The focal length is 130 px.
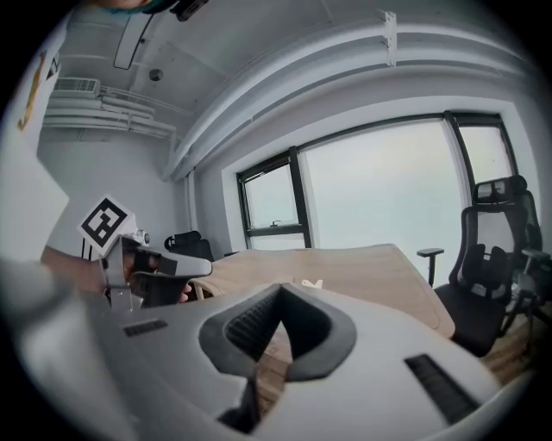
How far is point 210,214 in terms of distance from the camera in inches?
70.46

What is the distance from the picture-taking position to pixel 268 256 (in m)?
1.049

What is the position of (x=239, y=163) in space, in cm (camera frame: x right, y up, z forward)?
(-48.8, 68.8, 150.3)

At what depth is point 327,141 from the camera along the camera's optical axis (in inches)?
45.86

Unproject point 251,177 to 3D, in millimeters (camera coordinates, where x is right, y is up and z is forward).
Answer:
(-370, 565, 1693)

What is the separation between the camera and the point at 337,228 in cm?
124.0

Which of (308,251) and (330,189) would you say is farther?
(330,189)

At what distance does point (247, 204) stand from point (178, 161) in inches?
45.11

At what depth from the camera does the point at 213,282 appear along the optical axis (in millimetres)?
640

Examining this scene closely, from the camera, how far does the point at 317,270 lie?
24.90 inches

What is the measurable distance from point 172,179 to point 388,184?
10.190 ft

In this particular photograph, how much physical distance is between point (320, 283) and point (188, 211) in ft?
7.074

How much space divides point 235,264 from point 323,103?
1497mm

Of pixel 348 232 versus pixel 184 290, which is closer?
pixel 184 290

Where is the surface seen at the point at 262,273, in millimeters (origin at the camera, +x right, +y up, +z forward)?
(-92, -312, 703)

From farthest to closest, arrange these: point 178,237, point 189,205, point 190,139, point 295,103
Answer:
1. point 189,205
2. point 178,237
3. point 190,139
4. point 295,103

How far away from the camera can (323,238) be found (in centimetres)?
132.4

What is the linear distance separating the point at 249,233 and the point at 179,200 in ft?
4.937

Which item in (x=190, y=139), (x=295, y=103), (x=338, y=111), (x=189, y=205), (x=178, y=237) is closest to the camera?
(x=338, y=111)

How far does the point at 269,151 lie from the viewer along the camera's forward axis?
53.14 inches

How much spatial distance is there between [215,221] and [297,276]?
152.2 centimetres

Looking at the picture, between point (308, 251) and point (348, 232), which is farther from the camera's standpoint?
point (348, 232)

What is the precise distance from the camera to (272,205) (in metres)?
1.633
